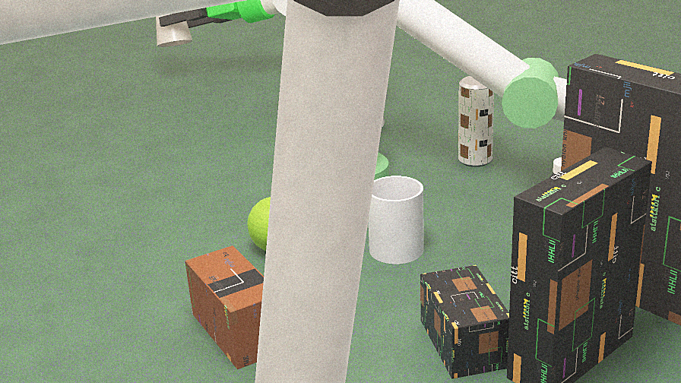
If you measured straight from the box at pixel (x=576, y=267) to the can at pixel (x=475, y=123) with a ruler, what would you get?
54.0 cm.
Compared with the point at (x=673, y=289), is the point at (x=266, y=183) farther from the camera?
Yes.
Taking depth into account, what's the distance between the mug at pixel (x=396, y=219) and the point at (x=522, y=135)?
45.7 cm.
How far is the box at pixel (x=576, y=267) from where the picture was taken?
89.0 cm.
